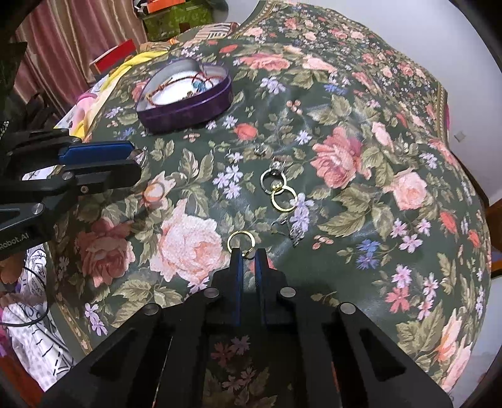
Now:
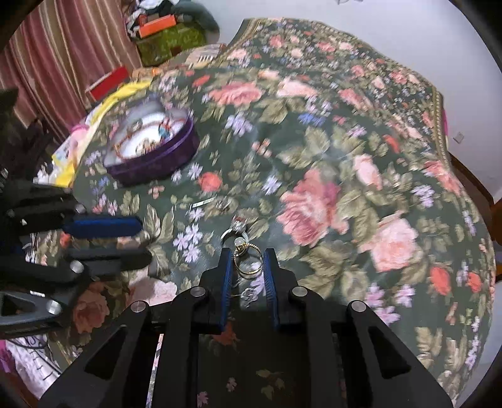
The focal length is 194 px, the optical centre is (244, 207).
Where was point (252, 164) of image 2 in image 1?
[286, 118]
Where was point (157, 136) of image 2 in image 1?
[192, 88]
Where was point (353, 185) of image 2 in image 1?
[373, 143]
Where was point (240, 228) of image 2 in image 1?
[280, 167]
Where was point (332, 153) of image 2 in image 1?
[354, 117]
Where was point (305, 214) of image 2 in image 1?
[334, 162]
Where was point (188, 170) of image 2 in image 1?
[223, 121]
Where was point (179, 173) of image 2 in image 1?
[214, 123]
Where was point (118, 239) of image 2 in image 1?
[149, 181]
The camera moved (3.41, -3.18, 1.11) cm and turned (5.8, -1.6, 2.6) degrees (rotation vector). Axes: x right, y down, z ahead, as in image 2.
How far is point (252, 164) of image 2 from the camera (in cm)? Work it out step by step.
Same point in image 1: (286, 118)
Lens distortion: too large to triangulate
Depth ~ 16.2 cm
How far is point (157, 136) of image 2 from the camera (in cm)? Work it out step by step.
Same point in image 1: (192, 88)
Lens distortion: too large to triangulate
Depth ~ 16.9 cm
